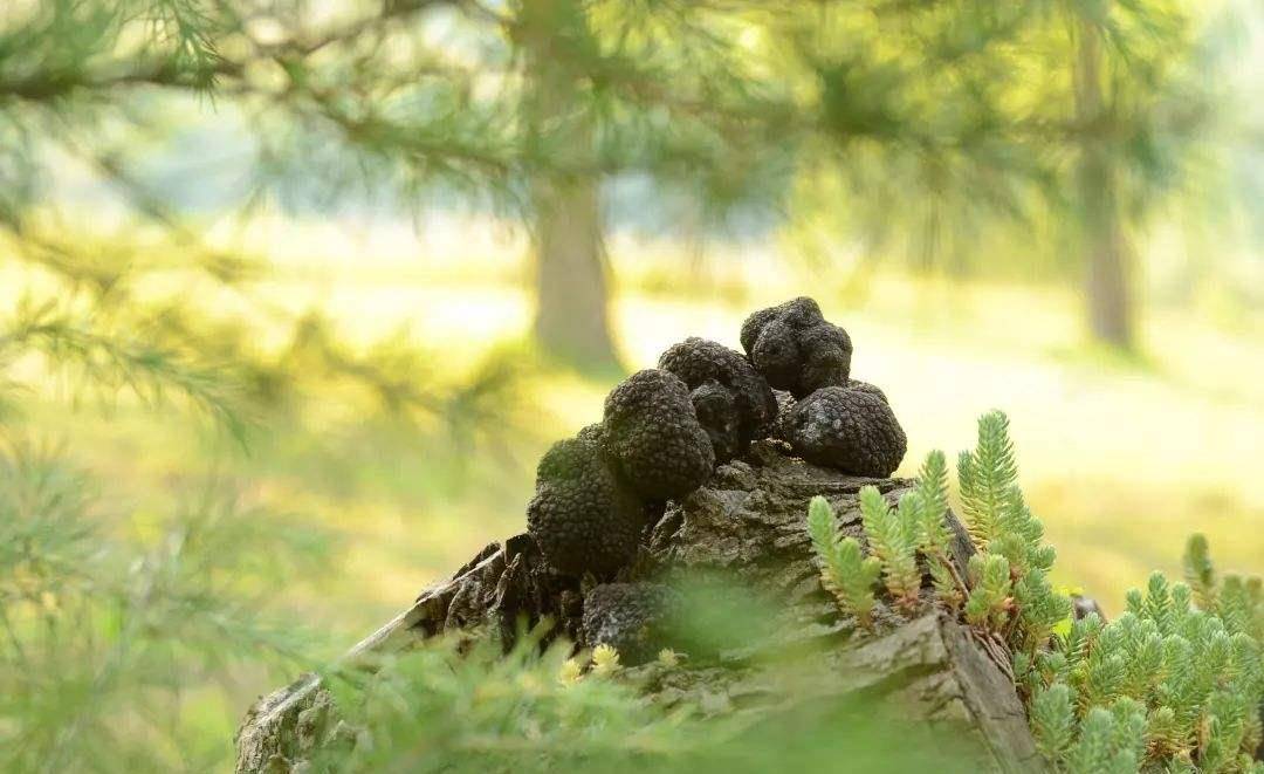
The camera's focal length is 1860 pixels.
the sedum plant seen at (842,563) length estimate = 41 mm.
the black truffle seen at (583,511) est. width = 36 mm.
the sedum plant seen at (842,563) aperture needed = 17 mm.
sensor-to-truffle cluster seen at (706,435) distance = 605 mm.
